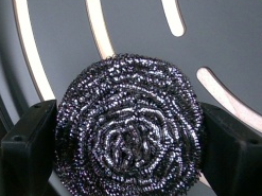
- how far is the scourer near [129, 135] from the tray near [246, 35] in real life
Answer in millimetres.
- Roughly 103 millimetres.
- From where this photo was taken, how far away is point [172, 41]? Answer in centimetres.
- Roughly 13.1 centimetres.
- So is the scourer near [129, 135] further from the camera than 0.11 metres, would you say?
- No.
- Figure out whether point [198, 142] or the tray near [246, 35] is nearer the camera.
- Point [198, 142].
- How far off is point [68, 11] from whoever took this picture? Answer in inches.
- Roughly 4.9 inches.
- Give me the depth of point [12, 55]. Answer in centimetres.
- Roughly 12.3 centimetres.
